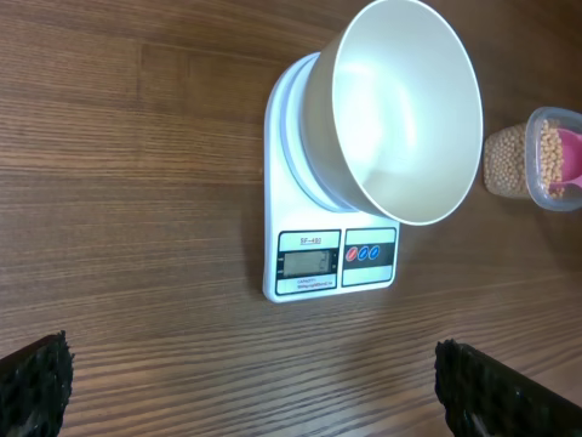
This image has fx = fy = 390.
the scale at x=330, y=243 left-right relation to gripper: right
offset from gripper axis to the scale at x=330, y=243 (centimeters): 6.1 right, 10.1 down
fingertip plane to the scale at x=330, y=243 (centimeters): 23.6
